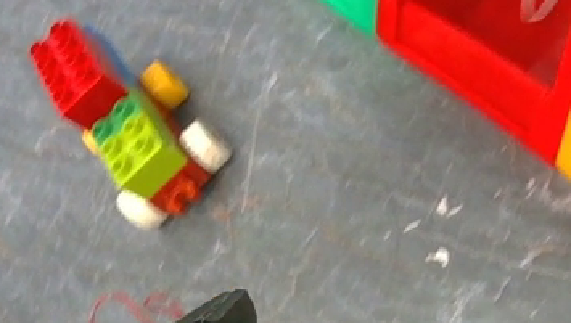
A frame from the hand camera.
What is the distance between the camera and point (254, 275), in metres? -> 0.362
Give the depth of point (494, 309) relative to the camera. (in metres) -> 0.280
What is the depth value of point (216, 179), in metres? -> 0.409
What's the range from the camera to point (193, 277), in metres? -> 0.385
